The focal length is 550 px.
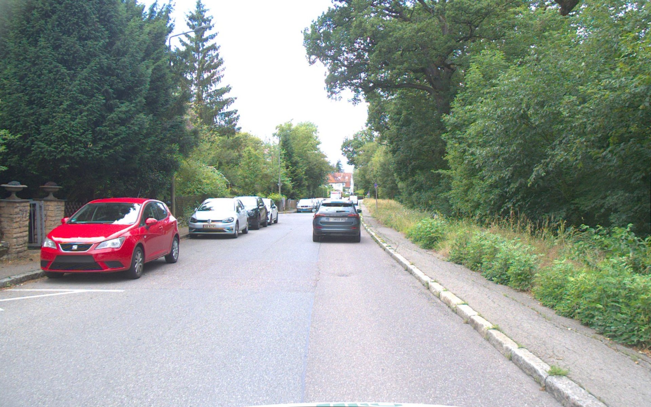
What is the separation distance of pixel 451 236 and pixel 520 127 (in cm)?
454

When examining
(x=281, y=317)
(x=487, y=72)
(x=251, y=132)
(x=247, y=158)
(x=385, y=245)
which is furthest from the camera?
(x=251, y=132)

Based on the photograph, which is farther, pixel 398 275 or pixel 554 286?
pixel 398 275

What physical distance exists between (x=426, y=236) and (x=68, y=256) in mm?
10554

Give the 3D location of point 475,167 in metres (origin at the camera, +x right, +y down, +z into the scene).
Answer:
(5.79, -1.27, 21.88)

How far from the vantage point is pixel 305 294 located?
8690mm

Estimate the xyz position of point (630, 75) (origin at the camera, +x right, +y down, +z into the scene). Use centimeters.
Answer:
(473, -187, 862)

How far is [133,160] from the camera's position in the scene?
52.4 feet

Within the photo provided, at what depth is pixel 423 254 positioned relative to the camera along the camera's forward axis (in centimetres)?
1411

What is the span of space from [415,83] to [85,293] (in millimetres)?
32073

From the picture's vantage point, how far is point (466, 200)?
23905mm

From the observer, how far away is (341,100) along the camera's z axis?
38105 mm

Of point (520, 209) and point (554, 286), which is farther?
point (520, 209)

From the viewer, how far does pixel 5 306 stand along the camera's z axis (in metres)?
7.33

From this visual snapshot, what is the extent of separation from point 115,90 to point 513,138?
11860mm

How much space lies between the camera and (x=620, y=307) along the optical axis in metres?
6.06

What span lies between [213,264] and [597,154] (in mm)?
8545

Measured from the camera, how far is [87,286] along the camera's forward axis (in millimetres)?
9040

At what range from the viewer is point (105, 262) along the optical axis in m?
9.47

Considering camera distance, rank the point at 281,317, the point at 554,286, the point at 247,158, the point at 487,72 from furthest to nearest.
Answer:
the point at 247,158, the point at 487,72, the point at 554,286, the point at 281,317

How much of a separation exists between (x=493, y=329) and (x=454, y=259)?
6.88 metres

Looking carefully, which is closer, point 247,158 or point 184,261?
point 184,261

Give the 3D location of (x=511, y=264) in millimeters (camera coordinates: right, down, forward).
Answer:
(3157, 1069, 9546)
